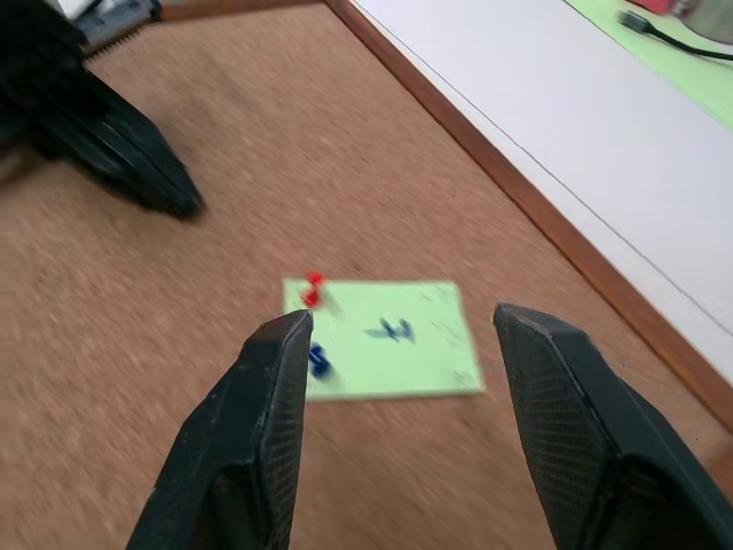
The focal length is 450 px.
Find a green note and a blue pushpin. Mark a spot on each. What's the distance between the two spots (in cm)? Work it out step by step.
Green note: at (395, 338), depth: about 18.0 cm
Blue pushpin: at (318, 363), depth: about 16.9 cm
Offset across the image: about 3.0 cm
Depth offset = 18.0 - 16.9 = 1.1 cm
Straight-line distance = sqrt(offset across the image^2 + depth offset^2) = sqrt(3.0^2 + 1.1^2) = 3.2 cm
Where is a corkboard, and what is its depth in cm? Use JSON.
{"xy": [322, 169], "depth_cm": 23.1}
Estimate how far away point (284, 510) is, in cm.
7.4
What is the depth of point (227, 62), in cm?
27.3
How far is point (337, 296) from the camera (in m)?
0.188
